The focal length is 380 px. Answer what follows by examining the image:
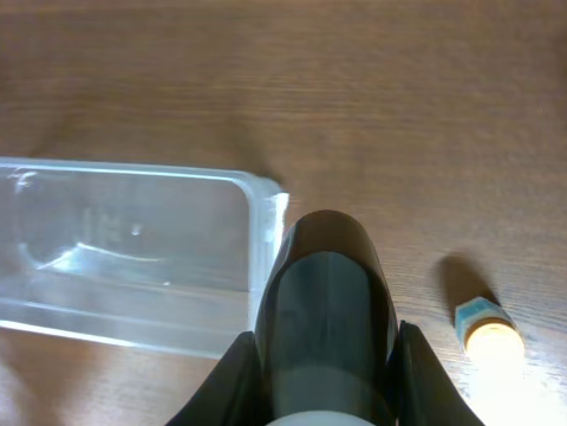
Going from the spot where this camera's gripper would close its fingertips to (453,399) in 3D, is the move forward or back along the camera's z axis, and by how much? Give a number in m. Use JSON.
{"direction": "back", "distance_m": 0.036}

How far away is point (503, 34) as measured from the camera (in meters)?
0.28

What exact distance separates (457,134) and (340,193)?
10.7 centimetres

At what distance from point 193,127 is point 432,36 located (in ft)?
0.72

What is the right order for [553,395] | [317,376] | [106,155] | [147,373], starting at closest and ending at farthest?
[317,376]
[553,395]
[106,155]
[147,373]

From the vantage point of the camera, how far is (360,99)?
0.32 meters

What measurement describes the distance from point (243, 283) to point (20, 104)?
0.29 metres

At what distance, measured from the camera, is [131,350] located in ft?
1.37

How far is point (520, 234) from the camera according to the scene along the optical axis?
302 mm

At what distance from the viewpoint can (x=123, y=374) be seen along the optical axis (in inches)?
16.70

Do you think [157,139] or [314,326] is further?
[157,139]

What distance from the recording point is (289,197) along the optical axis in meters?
0.34

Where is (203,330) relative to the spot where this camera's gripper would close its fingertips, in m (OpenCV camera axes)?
(-0.084, 0.083, 0.294)

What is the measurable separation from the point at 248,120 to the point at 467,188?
19.6 cm

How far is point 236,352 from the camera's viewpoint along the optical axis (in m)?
0.08

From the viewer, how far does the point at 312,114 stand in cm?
33.0

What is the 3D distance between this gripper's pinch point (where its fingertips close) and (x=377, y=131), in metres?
0.26

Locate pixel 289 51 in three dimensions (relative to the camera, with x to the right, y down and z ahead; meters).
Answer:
(0.006, -0.138, 0.327)

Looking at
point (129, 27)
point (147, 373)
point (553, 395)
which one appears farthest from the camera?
point (147, 373)

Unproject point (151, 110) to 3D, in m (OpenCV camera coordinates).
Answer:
(-0.124, -0.097, 0.368)

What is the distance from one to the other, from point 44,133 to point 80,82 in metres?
0.07

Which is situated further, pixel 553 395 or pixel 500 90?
pixel 553 395

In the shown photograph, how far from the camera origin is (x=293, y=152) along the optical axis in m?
0.34

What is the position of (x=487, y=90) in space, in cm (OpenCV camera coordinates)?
(16.1, -9.7, 29.2)

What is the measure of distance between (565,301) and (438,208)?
127 mm

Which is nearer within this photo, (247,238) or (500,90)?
(500,90)

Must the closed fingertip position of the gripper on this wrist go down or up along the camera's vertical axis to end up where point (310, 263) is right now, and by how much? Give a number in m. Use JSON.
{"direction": "up", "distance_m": 0.023}
